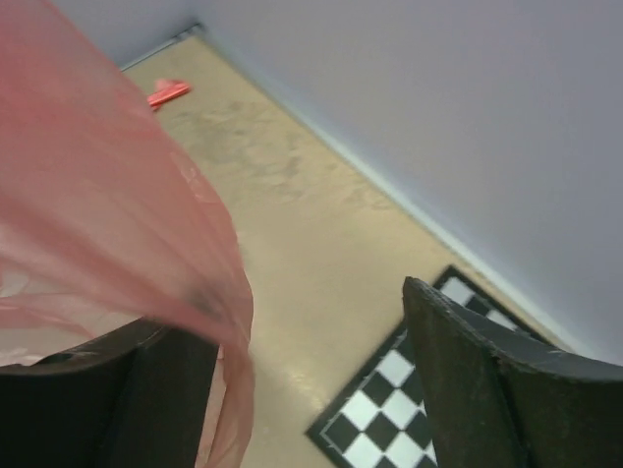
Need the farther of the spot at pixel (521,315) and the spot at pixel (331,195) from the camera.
The spot at pixel (331,195) is farther.

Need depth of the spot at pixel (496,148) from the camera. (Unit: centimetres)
Around 47.2 cm.

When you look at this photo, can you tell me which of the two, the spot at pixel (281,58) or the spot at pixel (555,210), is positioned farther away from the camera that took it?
The spot at pixel (281,58) lies farther out.

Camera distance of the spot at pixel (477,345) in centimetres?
Roughly 8.3 cm from the viewpoint.

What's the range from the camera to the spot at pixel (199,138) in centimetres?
That's 70.5 cm.

